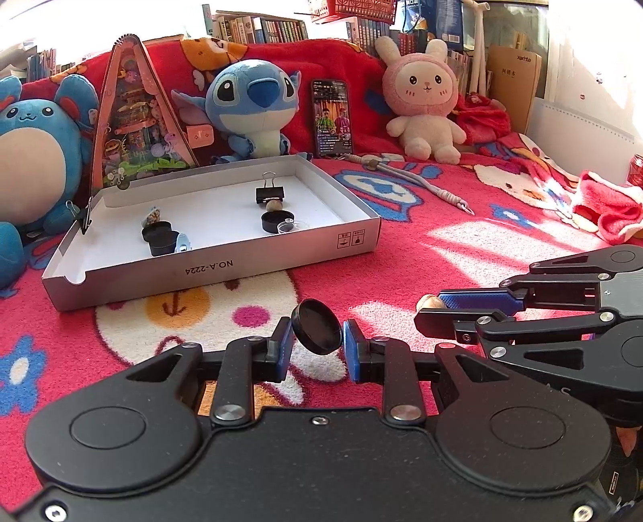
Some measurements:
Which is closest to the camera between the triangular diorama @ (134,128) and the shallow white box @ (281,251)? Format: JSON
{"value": "shallow white box"}
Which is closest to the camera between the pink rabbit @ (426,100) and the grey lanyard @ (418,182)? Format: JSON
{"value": "grey lanyard"}
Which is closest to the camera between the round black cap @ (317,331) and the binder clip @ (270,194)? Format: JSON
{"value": "round black cap"}
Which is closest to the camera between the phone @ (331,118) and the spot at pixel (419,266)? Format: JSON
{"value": "spot at pixel (419,266)"}
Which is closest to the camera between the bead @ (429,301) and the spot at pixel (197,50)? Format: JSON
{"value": "bead @ (429,301)"}
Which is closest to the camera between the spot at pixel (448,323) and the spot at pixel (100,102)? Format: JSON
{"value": "spot at pixel (448,323)"}
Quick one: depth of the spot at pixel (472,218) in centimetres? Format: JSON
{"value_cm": 35.1}
